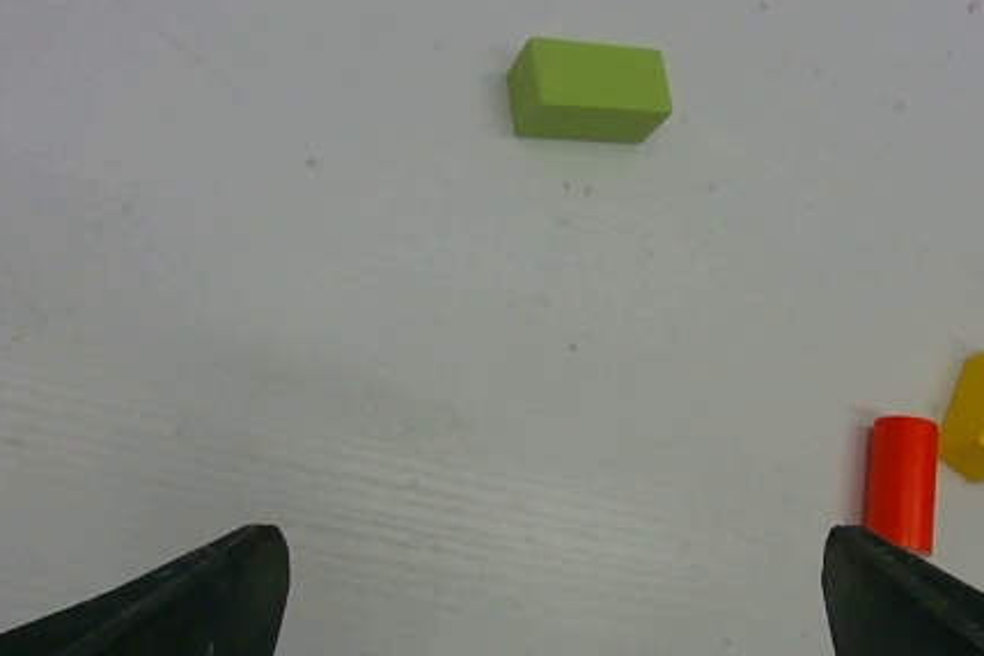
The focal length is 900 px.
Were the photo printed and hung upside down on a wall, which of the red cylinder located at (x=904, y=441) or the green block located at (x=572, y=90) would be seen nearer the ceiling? the red cylinder
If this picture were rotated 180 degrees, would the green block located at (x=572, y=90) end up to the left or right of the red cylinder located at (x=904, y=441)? right
